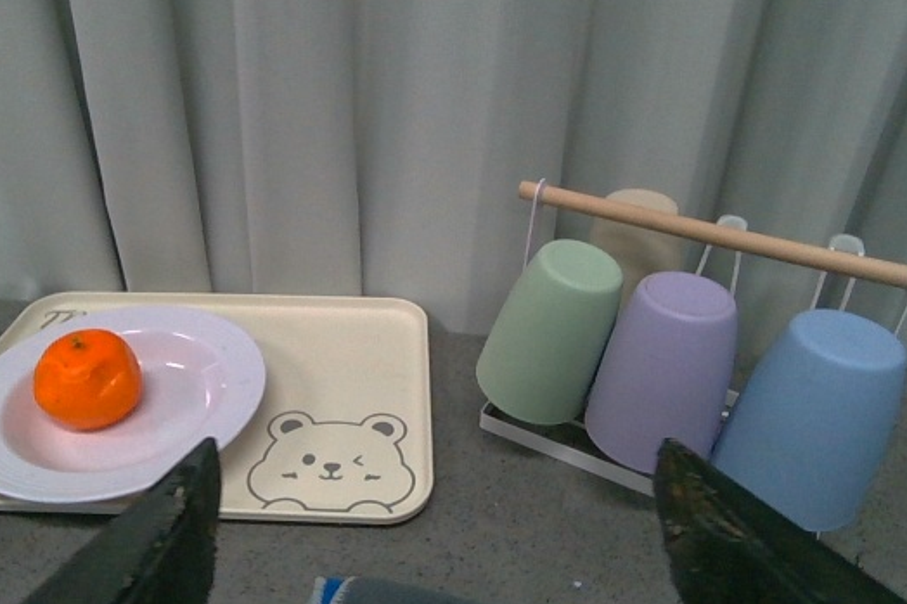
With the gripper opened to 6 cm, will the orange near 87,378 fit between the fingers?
no

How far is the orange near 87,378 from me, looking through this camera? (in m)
around 0.493 m

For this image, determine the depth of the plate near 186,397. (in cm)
around 55.2 cm

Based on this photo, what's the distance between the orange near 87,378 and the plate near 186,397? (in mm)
around 84 mm

